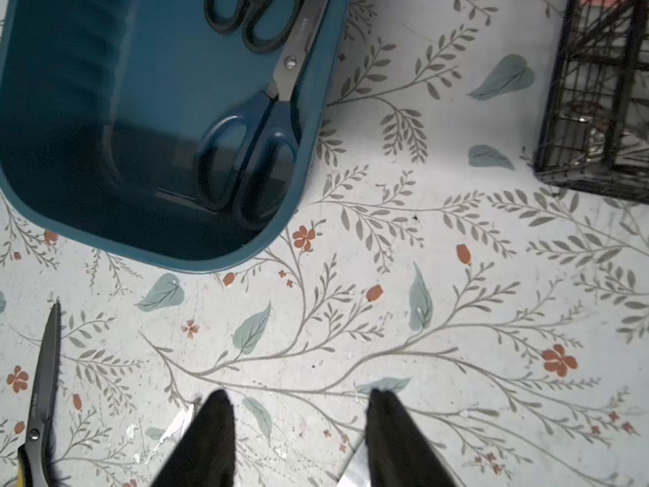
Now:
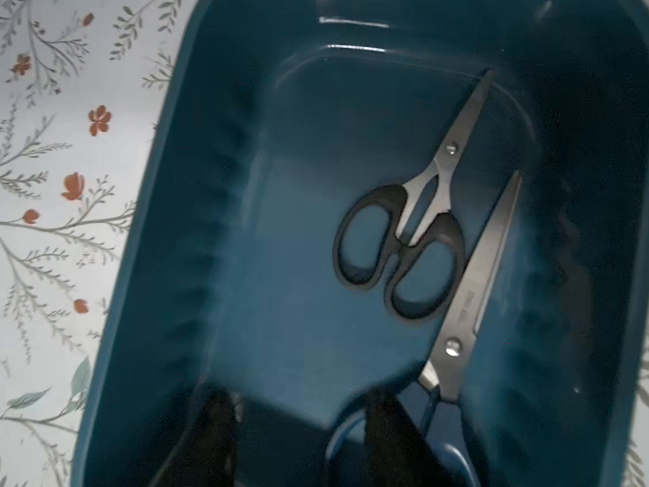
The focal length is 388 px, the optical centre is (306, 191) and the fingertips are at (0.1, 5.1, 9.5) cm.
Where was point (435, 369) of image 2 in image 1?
[276, 80]
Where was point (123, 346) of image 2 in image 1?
[16, 62]
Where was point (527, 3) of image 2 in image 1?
out of view
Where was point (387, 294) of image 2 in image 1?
[246, 35]
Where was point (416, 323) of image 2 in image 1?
[264, 50]
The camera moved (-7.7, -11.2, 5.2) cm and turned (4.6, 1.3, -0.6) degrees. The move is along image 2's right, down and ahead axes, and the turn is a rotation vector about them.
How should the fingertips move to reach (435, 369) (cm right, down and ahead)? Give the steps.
Same point in image 1: (276, 80)
Lens distortion: small, but non-square pixels can throw off triangulation
Depth: about 17.2 cm
Right of the camera: about 5.7 cm
Down from the camera: about 7.4 cm
Offset = (right, down, depth) - fingertips = (5.7, 7.4, 17.2) - (0.1, 5.1, 9.5) = (5.6, 2.3, 7.7) cm
Would closing now pinch that exact spot? no
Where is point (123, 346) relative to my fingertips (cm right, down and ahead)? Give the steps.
Same point in image 1: (16, 62)
Lens distortion: small, but non-square pixels can throw off triangulation
Depth: about 14.2 cm
Right of the camera: about -6.7 cm
Down from the camera: about 5.3 cm
Offset = (right, down, depth) - fingertips = (-6.7, 5.3, 14.2) - (0.1, 5.1, 9.5) = (-6.8, 0.2, 4.7) cm
Would closing now pinch that exact spot? no
